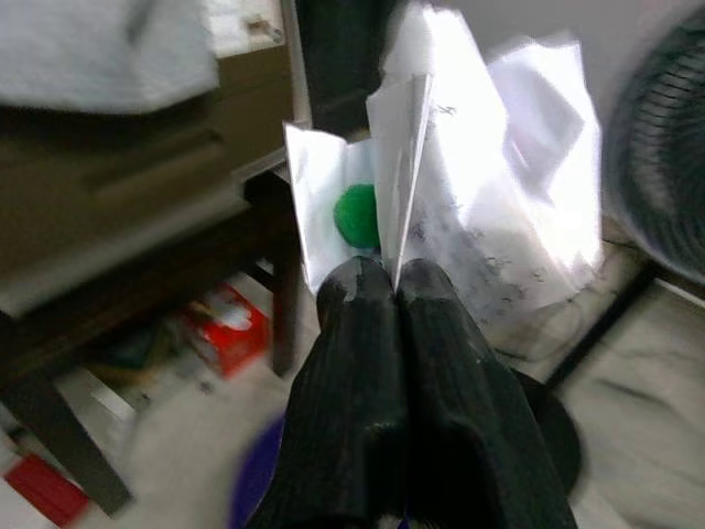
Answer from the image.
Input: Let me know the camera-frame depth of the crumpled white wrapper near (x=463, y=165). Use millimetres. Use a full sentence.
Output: The z-distance from the camera to the crumpled white wrapper near (x=463, y=165) is 110mm.
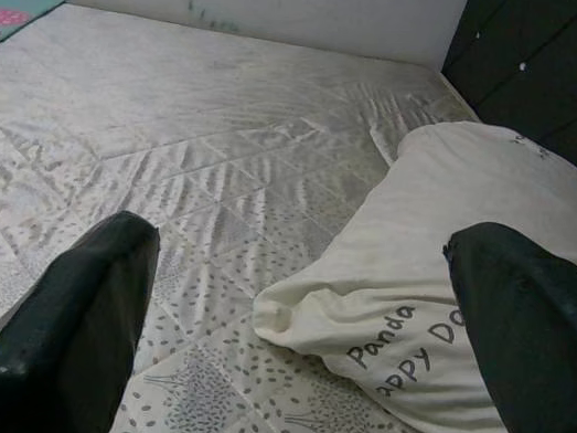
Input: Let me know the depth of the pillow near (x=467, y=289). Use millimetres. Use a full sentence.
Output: The z-distance from the camera to the pillow near (x=467, y=289) is 100mm.
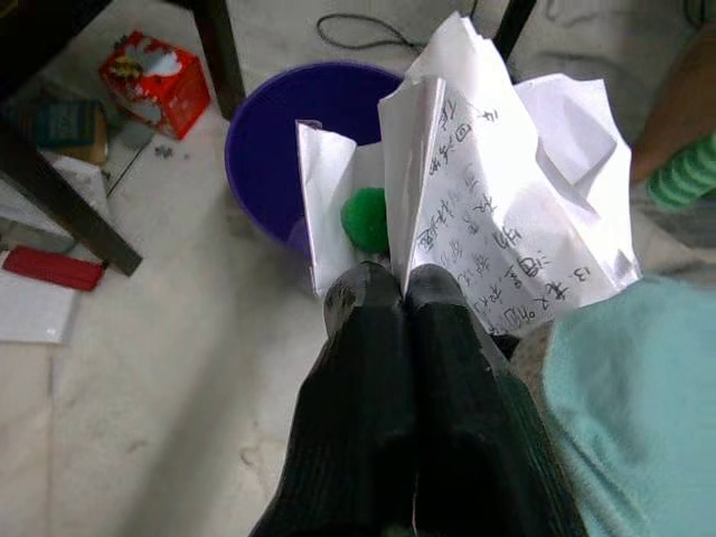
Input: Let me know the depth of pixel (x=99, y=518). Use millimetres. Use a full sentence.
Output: The z-distance from the camera to pixel (x=99, y=518) is 650mm.
